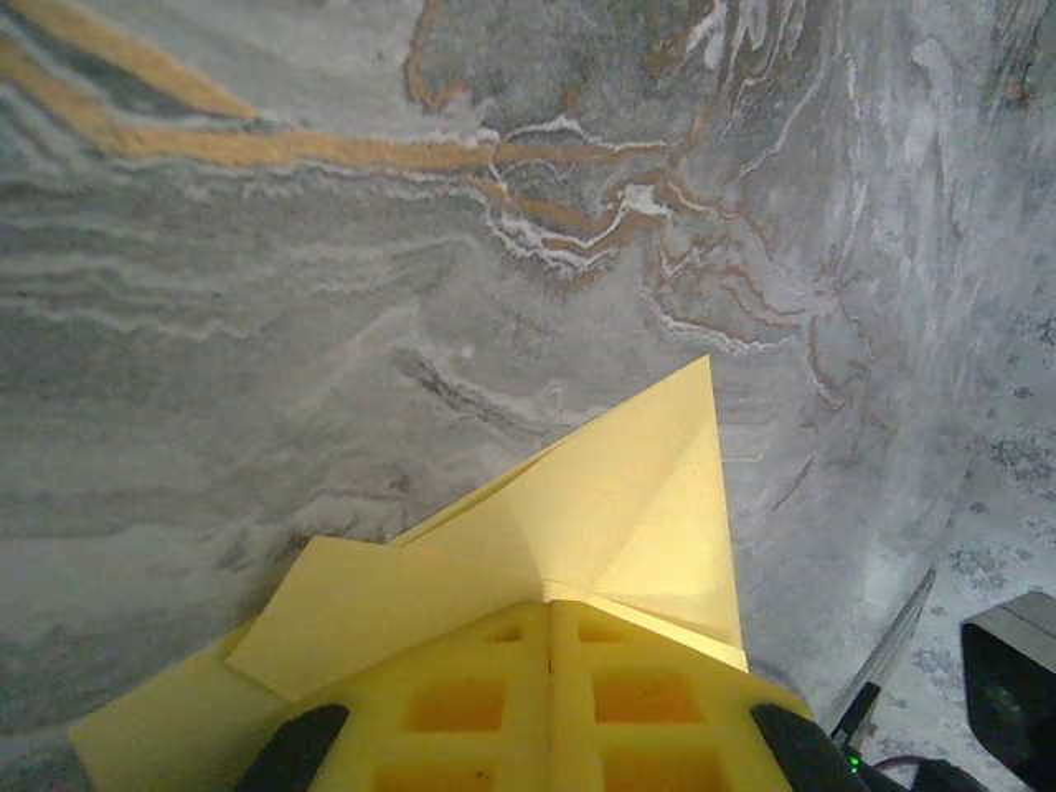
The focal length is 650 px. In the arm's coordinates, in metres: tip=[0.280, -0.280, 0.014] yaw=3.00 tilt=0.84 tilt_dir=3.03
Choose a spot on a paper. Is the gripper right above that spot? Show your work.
Paper: pixel (636, 495)
Spot straight below the gripper: (533, 632)
Error right in the image ≈ 0.022 m
Error up in the image ≈ 0.014 m
Image right, in the arm's axes = (cos(yaw), sin(yaw)) = (cos(3.00), sin(3.00)) = (-0.990, 0.141)
Image up, in the arm's axes = (-sin(yaw), cos(yaw)) = (-0.141, -0.990)
Move = error right × image right + error up × image up = 0.022 × (-0.990, 0.141) + 0.014 × (-0.141, -0.990) = (-0.024, -0.011) m
Goal = tip + move = (0.280, -0.280) + (-0.024, -0.011) = (0.256, -0.291) m
Distance to move = √((-0.024)² + (-0.011)²) = 0.026 m
Lined up (within 0.02 m)? 0.026 ≥ 0.02, so no
